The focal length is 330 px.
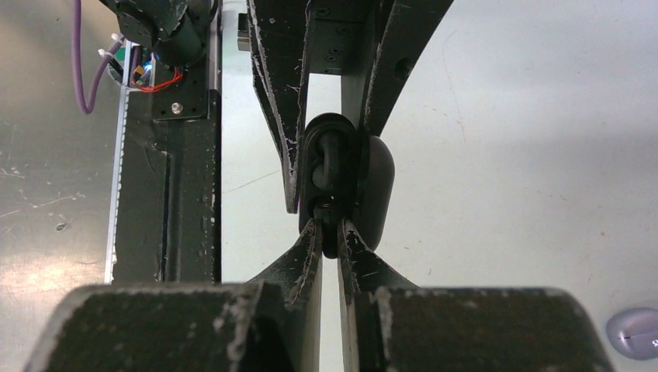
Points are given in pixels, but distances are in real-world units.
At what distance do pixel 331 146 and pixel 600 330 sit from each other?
1.355ft

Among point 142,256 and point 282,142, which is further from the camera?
point 142,256

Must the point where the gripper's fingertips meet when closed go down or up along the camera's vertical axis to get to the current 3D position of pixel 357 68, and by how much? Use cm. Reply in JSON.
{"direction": "up", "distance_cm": 6.7}

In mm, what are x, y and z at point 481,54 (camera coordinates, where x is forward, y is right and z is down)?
(450, 203, -180)

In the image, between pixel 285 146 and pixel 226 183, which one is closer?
pixel 285 146

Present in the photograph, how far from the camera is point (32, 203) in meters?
0.41

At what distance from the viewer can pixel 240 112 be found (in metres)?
0.43

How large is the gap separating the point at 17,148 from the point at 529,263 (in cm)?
65.1

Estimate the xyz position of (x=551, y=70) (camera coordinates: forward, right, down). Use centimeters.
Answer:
(44.2, 29.4, -15.6)

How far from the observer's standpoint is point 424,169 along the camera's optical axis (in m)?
0.41

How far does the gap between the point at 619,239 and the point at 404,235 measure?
25.4cm

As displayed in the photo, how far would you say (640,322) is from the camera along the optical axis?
0.35 meters

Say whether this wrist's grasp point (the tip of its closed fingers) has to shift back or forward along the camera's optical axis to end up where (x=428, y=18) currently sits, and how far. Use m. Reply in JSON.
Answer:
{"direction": "back", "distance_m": 0.035}

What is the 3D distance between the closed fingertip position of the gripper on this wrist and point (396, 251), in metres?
0.26

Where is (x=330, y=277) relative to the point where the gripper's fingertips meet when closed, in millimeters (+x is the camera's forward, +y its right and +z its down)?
(236, -1, 87)

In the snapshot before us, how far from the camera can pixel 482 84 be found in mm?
439

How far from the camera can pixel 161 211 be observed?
15.80 inches

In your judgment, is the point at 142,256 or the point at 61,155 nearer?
the point at 142,256

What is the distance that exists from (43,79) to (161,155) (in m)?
0.21

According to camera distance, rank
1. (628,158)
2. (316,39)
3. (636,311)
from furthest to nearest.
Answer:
(628,158)
(636,311)
(316,39)

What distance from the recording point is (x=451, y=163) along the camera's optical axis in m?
0.41

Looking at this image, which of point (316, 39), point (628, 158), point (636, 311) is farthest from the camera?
point (628, 158)

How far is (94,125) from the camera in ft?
1.42

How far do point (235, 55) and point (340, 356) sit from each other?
1.327 feet

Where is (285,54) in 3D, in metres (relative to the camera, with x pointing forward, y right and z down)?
(0.120, -0.017, -0.048)

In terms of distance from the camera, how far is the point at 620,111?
42.7 centimetres

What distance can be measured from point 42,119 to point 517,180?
24.22 inches
